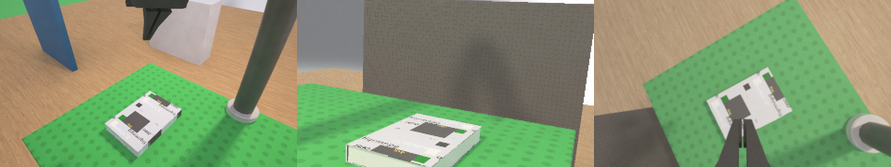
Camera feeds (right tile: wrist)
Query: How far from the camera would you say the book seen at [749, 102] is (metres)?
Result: 0.335 m
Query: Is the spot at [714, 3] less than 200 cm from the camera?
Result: yes
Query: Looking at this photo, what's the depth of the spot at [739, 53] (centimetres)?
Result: 37.2 cm
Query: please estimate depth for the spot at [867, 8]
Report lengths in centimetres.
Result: 106.8 cm
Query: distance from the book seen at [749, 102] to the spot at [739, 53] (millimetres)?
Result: 145 mm
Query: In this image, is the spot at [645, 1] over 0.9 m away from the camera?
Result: yes
